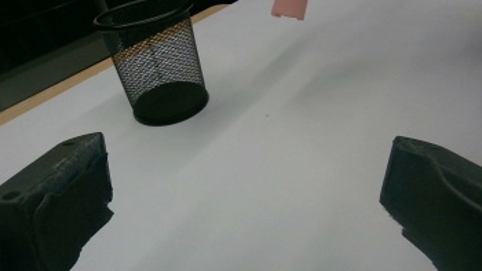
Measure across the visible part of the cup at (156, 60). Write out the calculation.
Real span: about 7.6 cm
Opposite edges: (117, 74), (196, 48)
Span in the image = sqrt((196 - 117)^2 + (74 - 48)^2) = 83 px
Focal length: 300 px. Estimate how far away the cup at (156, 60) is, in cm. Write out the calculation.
Depth = focal length * real span / span in the image = 300 * 7.6 / 83 = 27.5 cm
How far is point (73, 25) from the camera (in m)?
1.701
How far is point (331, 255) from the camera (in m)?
0.164
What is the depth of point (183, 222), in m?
0.199
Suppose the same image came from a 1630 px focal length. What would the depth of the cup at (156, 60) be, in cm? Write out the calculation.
Depth = focal length * real span / span in the image = 1630 * 7.6 / 83 = 149.3 cm
